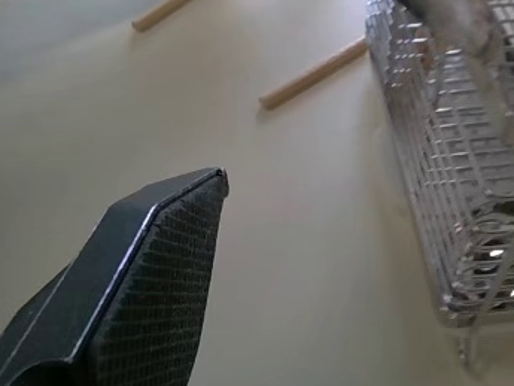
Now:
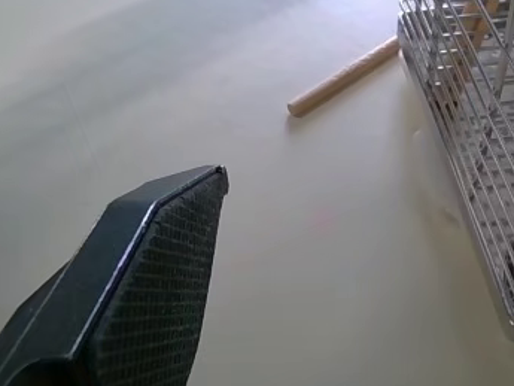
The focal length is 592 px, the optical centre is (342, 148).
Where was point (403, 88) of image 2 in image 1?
[367, 86]
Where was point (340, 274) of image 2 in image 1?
[296, 259]
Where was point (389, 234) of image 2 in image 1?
[343, 224]
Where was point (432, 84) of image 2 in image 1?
[391, 85]
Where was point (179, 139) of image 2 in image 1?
[156, 128]
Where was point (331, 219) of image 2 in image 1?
[291, 208]
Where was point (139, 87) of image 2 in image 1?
[121, 76]
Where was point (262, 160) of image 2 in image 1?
[232, 150]
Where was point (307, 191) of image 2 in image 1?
[272, 181]
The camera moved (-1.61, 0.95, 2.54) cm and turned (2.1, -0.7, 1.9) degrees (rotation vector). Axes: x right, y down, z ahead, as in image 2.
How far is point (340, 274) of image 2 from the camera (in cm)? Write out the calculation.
In image 1: (296, 259)
Lens distortion: small
Corrected for the turn = (296, 259) rotated by (-2.1, 0.7, -1.9) degrees = (307, 283)
Disparity in x = 307 − 340 = -33 px
Pixels from centre = 307 − 342 = -35 px
Depth = (focal length × move right − pixels from centre × move ahead) ÷ disparity = (592 × (-1.61) − (-35) × 2.54) ÷ (-33) = (-953.12 − (-88.9)) ÷ (-33) = -864.22 ÷ (-33) = 26.2 cm
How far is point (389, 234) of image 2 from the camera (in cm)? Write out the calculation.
In image 1: (343, 224)
Lens distortion: small
Corrected for the turn = (343, 224) rotated by (-2.1, 0.7, -1.9) degrees = (353, 246)
Disparity in x = 353 − 389 = -36 px
Pixels from centre = 353 − 342 = 11 px
Depth = (focal length × move right − pixels from centre × move ahead) ÷ disparity = (592 × (-1.61) − 11 × 2.54) ÷ (-36) = (-953.12 − 27.94) ÷ (-36) = -981.06 ÷ (-36) = 27.3 cm
